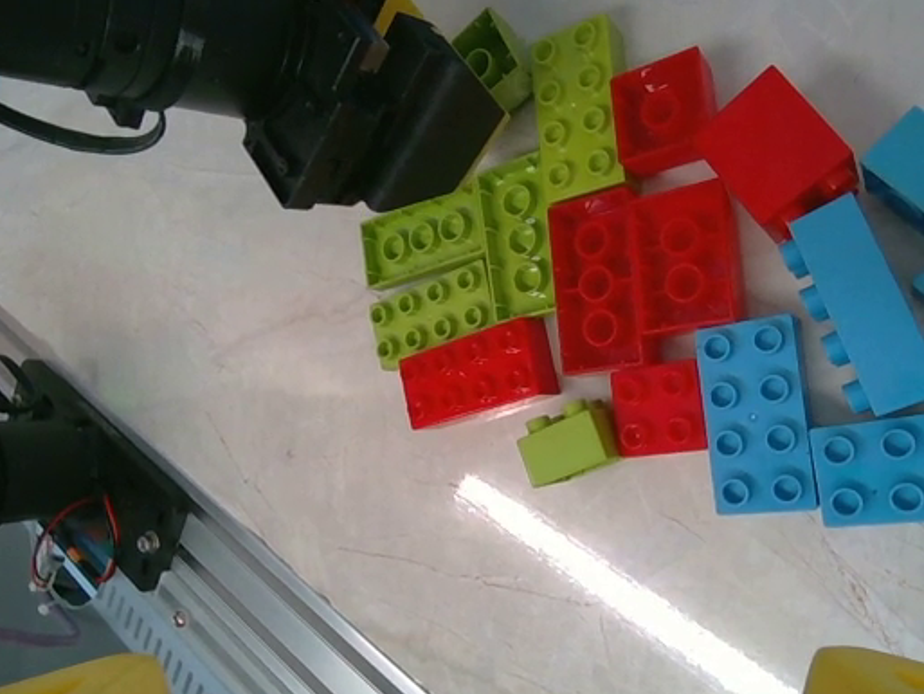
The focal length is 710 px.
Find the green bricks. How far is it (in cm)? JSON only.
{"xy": [577, 85], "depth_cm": 26.1}
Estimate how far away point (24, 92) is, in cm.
51.0
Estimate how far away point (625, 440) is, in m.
0.25
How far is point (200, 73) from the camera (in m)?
0.20
